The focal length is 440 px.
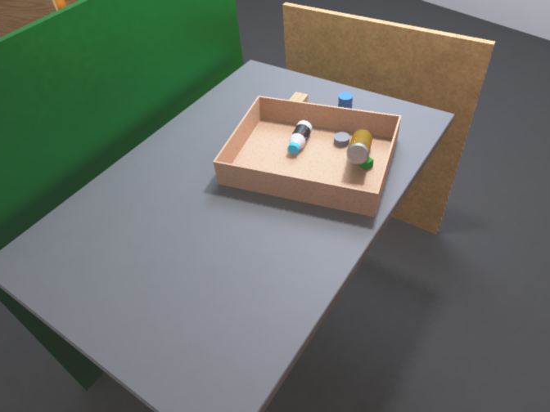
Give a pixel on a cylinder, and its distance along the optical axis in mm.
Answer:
(341, 140), 1180 mm

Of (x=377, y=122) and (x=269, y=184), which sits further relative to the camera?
(x=377, y=122)

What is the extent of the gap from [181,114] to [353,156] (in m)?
0.59

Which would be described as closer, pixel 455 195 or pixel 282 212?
pixel 282 212

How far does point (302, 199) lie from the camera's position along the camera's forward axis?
105.7 centimetres

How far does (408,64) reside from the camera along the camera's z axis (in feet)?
4.94

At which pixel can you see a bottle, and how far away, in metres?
(299,136), 1.168 metres

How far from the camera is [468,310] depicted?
5.497ft

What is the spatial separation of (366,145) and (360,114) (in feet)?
0.55

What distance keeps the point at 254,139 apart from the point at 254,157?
0.259 feet

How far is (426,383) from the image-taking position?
1497mm

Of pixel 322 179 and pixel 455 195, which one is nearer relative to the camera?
pixel 322 179

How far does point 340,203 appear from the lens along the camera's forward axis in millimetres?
1022

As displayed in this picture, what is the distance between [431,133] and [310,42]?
0.69 m

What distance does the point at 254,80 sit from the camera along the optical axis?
1.47 meters

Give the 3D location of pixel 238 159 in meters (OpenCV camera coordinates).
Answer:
(-0.098, -0.125, 1.186)

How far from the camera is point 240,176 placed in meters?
1.08

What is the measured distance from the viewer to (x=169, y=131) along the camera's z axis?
4.280 ft

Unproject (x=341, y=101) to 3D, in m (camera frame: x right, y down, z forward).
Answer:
(0.181, -0.284, 1.206)
